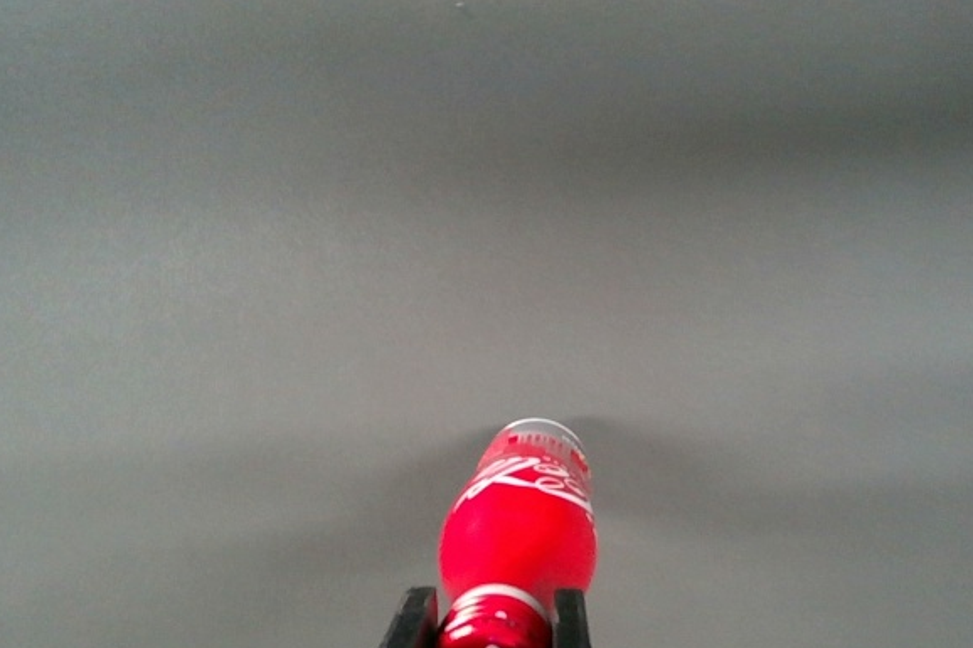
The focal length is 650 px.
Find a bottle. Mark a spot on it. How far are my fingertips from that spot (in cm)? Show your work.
Where the fingertips would meet: at (485, 624), depth ≈ 15.5 cm
Bottle: at (515, 536), depth ≈ 17.9 cm
Ahead = object depth - fingertip depth = 17.9 - 15.5 = 2.4 cm
Right of the fingertips ≈ 0.7 cm
Down from the fingertips ≈ -1.6 cm
Total distance = sqrt(ahead^2 + right^2 + down^2) = sqrt(2.4^2 + 0.7^2 + (-1.6)^2) = 3.0 cm
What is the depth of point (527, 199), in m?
0.310
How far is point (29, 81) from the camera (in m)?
0.309
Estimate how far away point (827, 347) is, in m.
0.314
